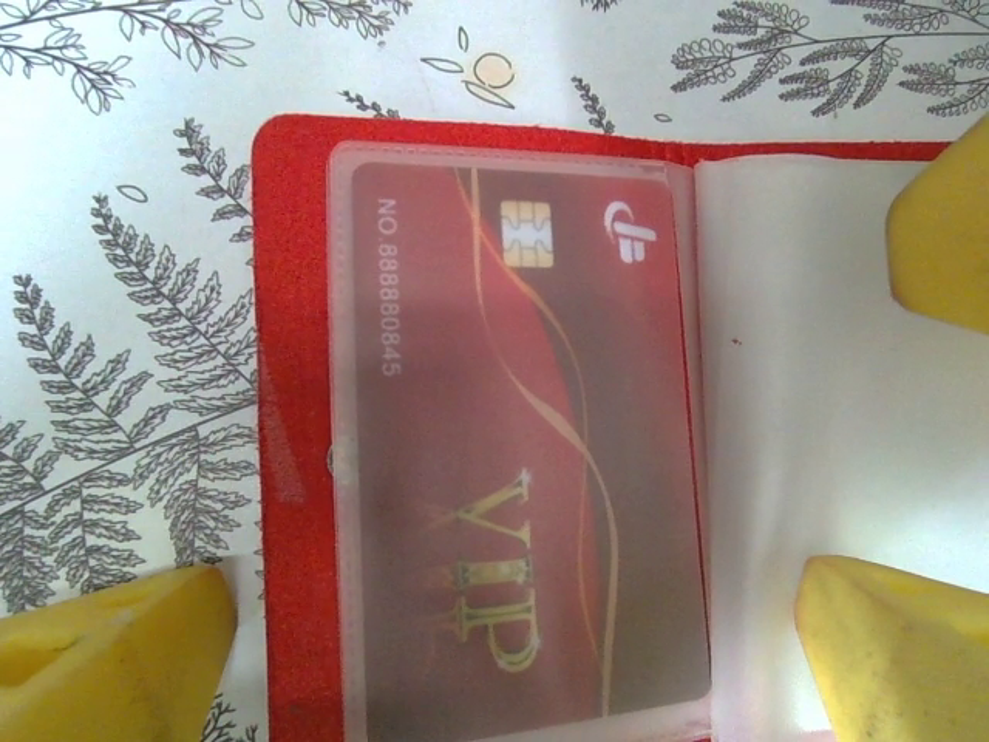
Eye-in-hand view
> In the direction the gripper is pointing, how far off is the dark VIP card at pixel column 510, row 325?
19 millimeters.
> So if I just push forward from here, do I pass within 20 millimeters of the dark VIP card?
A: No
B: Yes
A
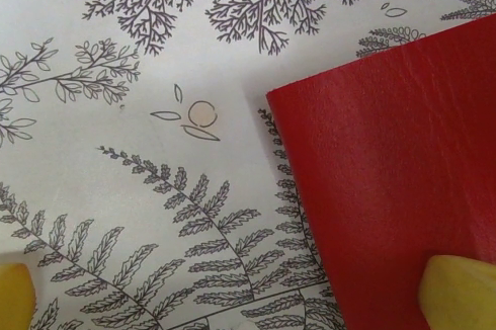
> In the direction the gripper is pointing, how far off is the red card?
14 millimeters.
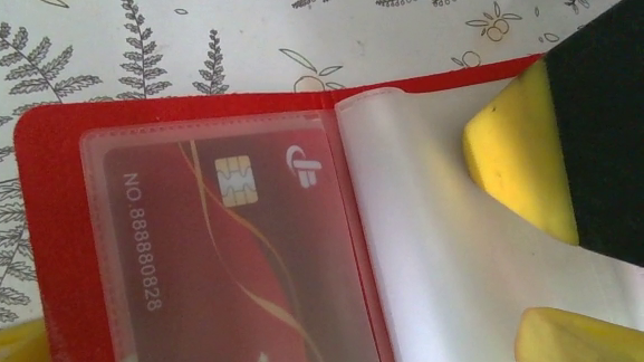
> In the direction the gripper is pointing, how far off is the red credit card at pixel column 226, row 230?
17 millimeters.
